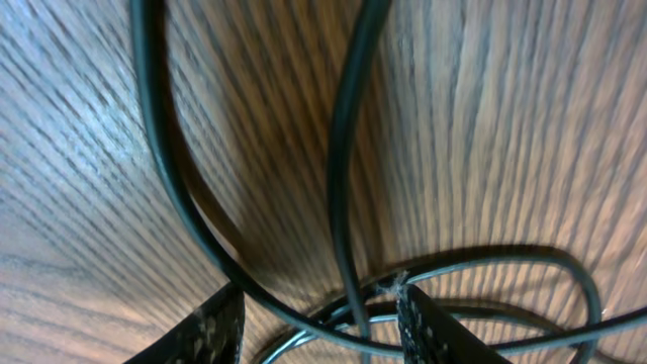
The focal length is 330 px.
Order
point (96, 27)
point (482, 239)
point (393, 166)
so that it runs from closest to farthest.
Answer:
point (96, 27) → point (393, 166) → point (482, 239)

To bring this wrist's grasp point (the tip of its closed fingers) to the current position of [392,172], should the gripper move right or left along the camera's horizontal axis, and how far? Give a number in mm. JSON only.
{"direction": "right", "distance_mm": 17}

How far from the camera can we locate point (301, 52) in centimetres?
6.0

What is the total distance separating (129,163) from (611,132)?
0.365ft

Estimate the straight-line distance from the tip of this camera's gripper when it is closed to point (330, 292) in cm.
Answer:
1.1

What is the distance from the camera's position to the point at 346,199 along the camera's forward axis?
81mm

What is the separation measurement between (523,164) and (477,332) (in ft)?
0.284

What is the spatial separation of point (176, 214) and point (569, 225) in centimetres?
11.3

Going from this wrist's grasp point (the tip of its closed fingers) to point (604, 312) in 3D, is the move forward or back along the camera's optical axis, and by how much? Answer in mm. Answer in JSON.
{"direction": "forward", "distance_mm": 42}

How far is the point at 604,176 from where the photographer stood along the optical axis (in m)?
0.088

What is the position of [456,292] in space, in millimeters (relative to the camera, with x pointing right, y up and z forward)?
(46, -39, 115)

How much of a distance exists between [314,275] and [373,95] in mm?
58

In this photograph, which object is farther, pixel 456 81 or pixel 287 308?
pixel 287 308

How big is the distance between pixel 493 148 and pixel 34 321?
0.139 meters

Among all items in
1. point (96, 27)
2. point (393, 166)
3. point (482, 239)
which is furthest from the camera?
point (482, 239)

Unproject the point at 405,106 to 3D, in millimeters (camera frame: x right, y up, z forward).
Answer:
(17, 16, 69)

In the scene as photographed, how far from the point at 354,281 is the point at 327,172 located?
0.039m

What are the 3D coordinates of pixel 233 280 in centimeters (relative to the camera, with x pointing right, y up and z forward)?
(-2.5, -2.7, 9.1)

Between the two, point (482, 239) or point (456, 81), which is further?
point (482, 239)

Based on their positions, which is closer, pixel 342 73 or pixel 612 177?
pixel 342 73

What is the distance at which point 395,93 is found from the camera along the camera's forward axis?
0.067 metres

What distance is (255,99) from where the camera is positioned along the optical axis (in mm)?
64

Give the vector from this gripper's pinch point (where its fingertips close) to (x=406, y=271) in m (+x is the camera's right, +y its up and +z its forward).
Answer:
(0.027, 0.006, 0.007)

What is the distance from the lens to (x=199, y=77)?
0.061 meters

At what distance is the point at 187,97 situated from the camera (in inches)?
2.47

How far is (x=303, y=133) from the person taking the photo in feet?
0.229

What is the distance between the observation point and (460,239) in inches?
3.82
